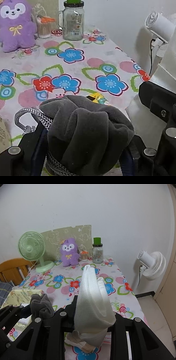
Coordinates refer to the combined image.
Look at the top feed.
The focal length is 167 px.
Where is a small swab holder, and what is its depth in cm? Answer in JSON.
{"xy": [44, 26], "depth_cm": 59.3}
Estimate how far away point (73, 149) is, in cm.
7.9
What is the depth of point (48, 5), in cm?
63.3
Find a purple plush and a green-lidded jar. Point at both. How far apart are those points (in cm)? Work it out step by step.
Purple plush: pixel (14, 22), depth ≈ 51.1 cm
Green-lidded jar: pixel (74, 16), depth ≈ 55.6 cm
Difference in the image plane ≈ 20.0 cm
Depth difference = 55.6 - 51.1 = 4.5 cm
Total distance = √(difference in the image plane² + depth difference²) = √(20.0² + 4.5²) = 20.5 cm
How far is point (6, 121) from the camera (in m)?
0.311
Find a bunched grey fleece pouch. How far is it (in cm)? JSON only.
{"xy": [86, 135], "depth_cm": 7.7}
